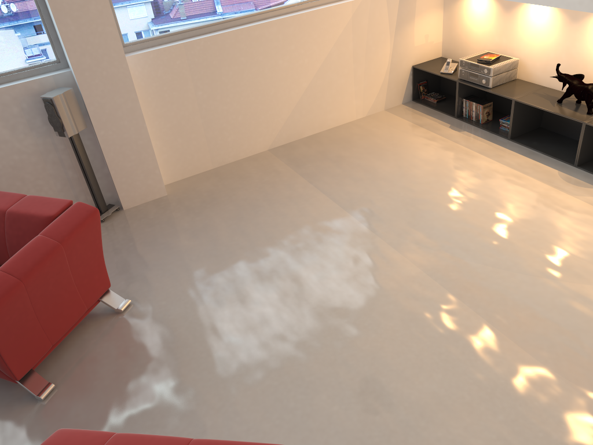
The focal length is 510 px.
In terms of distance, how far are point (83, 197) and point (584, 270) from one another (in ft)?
12.8

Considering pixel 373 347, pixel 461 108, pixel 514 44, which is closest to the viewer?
pixel 373 347

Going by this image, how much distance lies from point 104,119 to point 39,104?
491 mm

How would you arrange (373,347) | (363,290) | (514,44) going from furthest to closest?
1. (514,44)
2. (363,290)
3. (373,347)

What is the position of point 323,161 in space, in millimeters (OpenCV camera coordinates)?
(252, -567, 4815)

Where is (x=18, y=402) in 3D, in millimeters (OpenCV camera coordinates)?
(-1548, 1005, 2863)

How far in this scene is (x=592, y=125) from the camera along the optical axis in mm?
3934

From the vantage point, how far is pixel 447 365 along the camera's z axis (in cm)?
272

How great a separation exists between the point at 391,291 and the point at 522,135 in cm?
244

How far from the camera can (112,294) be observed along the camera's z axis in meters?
3.40

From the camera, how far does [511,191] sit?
13.2 ft

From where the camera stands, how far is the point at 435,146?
4.81m

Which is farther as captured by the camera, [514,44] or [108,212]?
[514,44]

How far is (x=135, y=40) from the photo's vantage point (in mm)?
4253

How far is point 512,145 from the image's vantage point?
4636 mm

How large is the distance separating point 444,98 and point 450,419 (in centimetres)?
401

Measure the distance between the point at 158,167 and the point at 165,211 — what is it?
0.40 meters

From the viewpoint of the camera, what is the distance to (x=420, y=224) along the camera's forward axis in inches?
150

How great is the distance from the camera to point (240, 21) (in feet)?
15.0

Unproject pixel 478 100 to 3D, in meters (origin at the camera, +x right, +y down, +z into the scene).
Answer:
(1.80, -1.20, 5.06)

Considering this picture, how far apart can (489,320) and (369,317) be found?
2.25ft

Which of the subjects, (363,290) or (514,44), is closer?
(363,290)

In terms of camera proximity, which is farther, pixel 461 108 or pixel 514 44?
pixel 461 108
